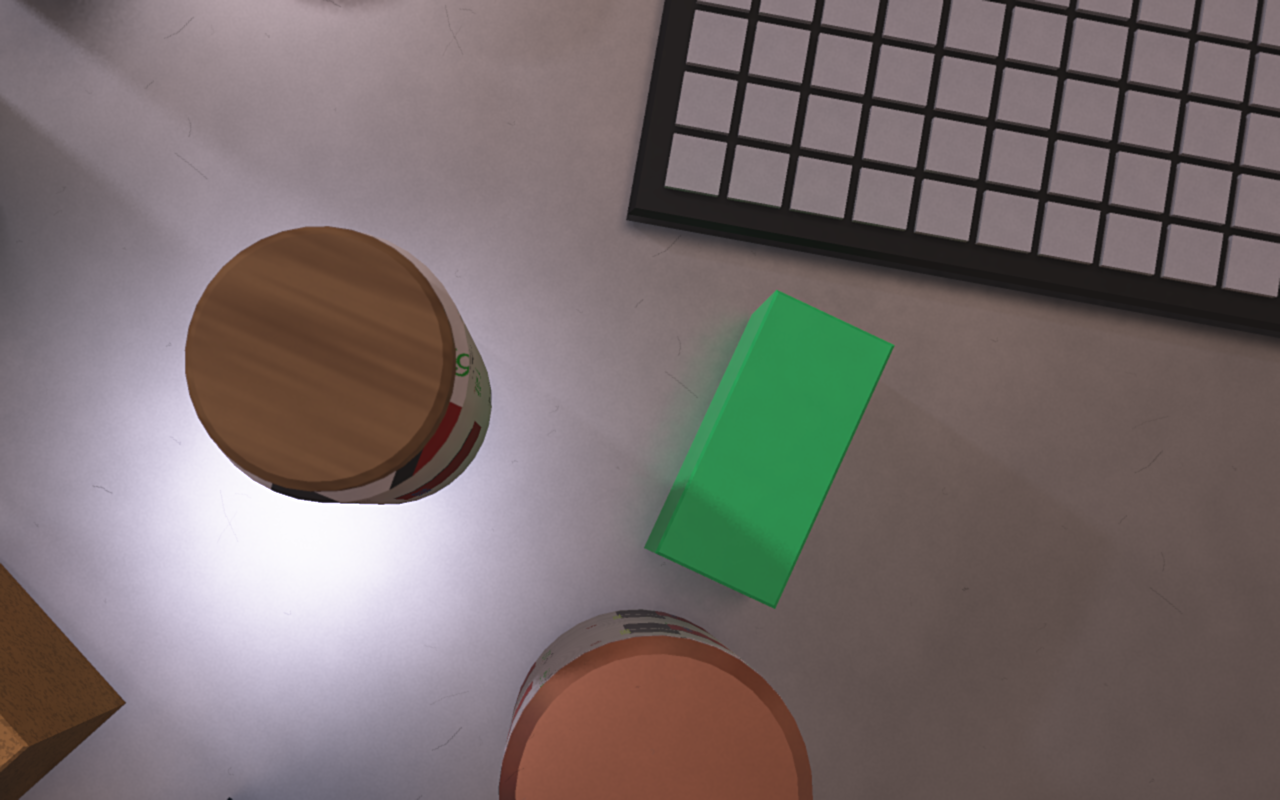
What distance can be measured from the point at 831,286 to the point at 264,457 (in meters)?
0.215

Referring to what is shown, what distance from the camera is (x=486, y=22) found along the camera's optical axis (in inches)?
19.71

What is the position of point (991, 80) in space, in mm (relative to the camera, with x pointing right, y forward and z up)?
(106, 490, 96)

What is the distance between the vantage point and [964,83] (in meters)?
0.489

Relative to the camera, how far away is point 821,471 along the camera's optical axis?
1.434 feet

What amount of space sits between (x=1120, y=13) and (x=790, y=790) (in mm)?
261

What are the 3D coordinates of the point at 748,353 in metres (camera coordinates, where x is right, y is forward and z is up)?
(0.029, 0.439, 0.013)

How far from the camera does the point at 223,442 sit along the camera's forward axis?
342 mm

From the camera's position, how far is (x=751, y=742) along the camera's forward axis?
381 mm

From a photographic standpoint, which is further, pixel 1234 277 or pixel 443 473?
pixel 1234 277

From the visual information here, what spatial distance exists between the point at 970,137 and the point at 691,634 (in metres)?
0.182

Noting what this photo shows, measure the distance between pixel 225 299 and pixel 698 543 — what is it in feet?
0.491

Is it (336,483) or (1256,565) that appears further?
(1256,565)

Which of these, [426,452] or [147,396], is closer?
[426,452]

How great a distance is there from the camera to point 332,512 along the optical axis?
488mm

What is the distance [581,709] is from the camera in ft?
1.244

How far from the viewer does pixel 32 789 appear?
479mm
